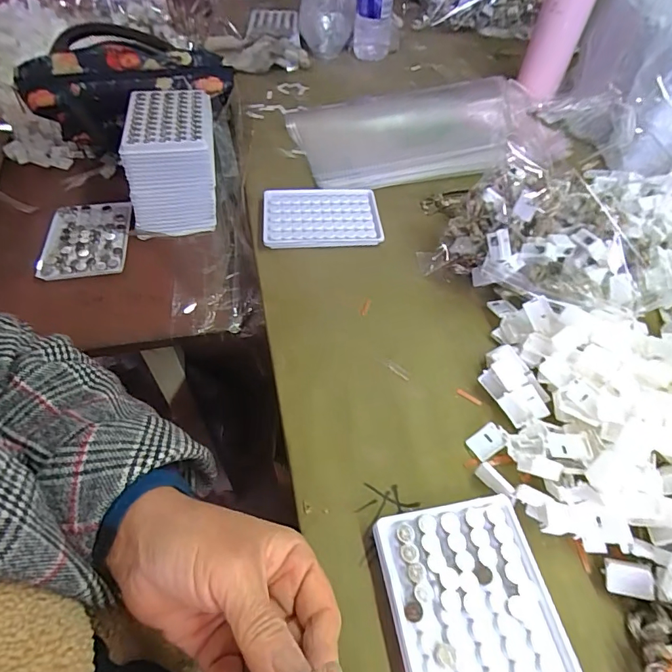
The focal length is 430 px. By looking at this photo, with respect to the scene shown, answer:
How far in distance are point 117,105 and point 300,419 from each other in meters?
0.45

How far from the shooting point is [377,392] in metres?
0.37

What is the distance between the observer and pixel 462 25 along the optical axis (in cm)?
85.6

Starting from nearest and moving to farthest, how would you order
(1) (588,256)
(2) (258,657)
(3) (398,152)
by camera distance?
(2) (258,657)
(1) (588,256)
(3) (398,152)

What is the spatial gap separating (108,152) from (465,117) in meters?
0.50

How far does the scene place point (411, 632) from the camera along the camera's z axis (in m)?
0.26

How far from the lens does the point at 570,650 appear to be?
250 millimetres

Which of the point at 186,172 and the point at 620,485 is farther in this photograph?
the point at 186,172

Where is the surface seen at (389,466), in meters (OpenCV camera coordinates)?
(0.040, 0.099, 0.327)

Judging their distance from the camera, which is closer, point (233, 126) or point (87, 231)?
point (87, 231)

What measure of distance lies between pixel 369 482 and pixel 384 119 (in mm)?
511

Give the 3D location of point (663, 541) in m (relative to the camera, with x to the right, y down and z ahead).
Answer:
(0.211, 0.133, 0.280)

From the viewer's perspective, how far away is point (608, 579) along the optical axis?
0.914 ft

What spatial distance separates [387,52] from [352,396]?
722 millimetres

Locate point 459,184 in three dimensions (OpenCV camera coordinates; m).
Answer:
(0.156, -0.191, 0.546)

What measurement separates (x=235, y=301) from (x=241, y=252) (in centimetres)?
7.1

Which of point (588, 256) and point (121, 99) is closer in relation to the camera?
point (588, 256)

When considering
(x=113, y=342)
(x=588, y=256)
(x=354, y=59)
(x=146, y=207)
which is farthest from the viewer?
(x=354, y=59)

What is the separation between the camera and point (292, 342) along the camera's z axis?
39.3cm

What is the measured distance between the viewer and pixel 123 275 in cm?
49.5

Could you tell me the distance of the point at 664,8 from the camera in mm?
501

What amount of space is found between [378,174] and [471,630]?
48.4cm

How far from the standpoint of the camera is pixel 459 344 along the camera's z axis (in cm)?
40.2
